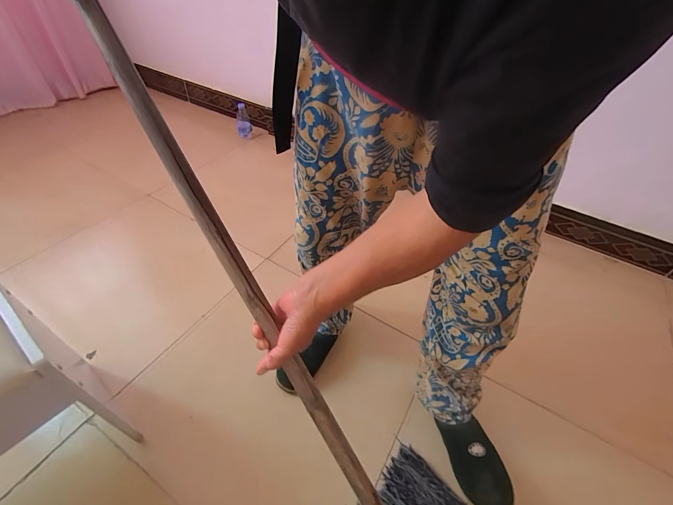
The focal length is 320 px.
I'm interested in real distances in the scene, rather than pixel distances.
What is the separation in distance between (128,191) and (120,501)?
1.70 metres

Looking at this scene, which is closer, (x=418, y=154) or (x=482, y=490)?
(x=418, y=154)

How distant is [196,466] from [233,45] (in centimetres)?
192.6

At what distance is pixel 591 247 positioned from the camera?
127.1 centimetres

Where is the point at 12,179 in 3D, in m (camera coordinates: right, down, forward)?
(-1.474, -0.334, 1.474)

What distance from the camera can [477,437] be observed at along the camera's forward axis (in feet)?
2.24

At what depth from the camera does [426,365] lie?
701 millimetres

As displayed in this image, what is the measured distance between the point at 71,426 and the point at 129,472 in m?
0.16

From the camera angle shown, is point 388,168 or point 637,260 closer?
point 388,168

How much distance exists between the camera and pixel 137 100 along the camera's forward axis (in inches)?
15.31

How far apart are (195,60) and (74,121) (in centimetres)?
74.9

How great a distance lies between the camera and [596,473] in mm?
716

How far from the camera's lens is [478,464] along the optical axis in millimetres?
642

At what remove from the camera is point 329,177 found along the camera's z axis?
19.59 inches

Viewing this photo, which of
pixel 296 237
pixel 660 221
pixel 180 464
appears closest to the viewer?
pixel 296 237

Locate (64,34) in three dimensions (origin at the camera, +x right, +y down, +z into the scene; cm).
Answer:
(-139.2, -111.6, 165.3)

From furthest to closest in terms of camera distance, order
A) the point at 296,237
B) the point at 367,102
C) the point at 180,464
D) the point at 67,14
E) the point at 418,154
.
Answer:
the point at 67,14
the point at 180,464
the point at 296,237
the point at 418,154
the point at 367,102

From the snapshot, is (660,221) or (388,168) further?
(660,221)

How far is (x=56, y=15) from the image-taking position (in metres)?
1.61

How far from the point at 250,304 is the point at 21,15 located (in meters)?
2.12

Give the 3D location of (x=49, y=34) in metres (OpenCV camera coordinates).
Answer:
(-1.435, -1.086, 1.616)

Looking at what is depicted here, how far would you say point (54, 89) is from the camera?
5.614 feet

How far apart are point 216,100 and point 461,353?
1785 mm
